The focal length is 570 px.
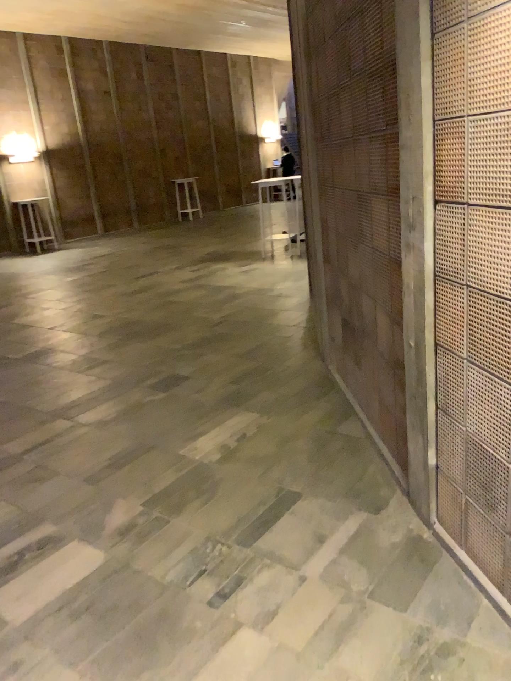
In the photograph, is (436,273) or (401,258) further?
(401,258)

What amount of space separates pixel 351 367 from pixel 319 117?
1474 millimetres

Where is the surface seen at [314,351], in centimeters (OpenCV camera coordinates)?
(47, 14, 444)

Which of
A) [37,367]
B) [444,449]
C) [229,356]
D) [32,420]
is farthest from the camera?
[37,367]

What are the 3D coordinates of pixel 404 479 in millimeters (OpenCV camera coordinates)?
(661, 642, 2490)

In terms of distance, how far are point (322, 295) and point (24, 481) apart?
2.11 metres

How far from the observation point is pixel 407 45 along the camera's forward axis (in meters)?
1.85

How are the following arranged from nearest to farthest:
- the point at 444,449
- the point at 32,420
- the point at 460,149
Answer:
the point at 460,149
the point at 444,449
the point at 32,420

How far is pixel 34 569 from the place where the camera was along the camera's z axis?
235 centimetres

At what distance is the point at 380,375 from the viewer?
9.05 ft

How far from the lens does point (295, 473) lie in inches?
111

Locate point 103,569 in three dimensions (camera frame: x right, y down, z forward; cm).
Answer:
(-61, 96, 230)

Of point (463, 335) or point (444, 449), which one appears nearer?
point (463, 335)

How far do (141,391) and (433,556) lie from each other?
8.24 feet

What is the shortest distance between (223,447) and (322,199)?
159 cm

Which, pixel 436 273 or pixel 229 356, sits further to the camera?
pixel 229 356

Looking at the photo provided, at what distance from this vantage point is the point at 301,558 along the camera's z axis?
2.23 metres

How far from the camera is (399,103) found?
6.49 ft

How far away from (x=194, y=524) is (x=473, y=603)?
3.89ft

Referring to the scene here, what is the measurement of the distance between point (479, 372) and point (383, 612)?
884 mm

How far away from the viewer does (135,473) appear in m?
3.00

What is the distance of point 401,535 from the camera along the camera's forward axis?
7.54ft

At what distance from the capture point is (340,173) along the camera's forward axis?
9.74 ft
